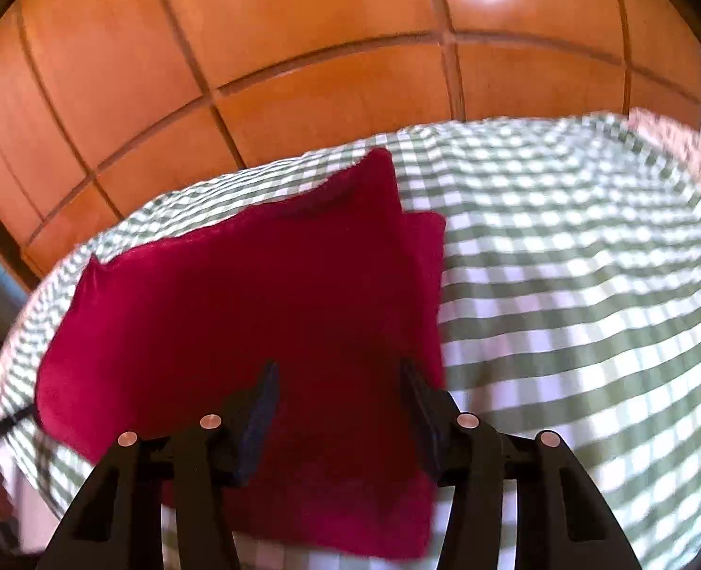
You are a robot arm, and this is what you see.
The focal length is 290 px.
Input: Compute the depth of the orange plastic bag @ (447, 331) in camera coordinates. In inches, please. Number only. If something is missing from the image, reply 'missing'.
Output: missing
Input: Which is closer: the checked bedspread @ (576, 286), point (225, 120)? If something is missing from the image, reply 'missing'.
Output: checked bedspread @ (576, 286)
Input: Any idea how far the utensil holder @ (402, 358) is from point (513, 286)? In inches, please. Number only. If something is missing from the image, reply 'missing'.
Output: missing
